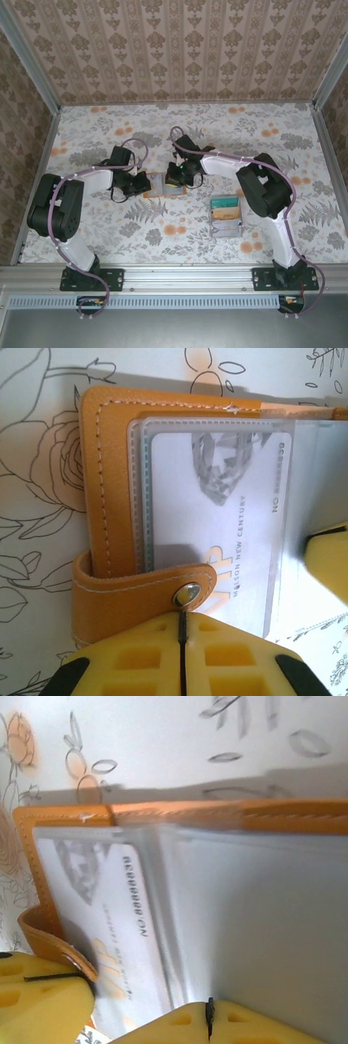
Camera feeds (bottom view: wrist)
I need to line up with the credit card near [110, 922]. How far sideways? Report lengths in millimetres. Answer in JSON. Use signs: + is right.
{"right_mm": -32}
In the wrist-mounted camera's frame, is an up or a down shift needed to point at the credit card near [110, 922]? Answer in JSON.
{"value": "up"}
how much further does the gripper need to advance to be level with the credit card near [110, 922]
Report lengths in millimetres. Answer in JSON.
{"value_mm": 27}
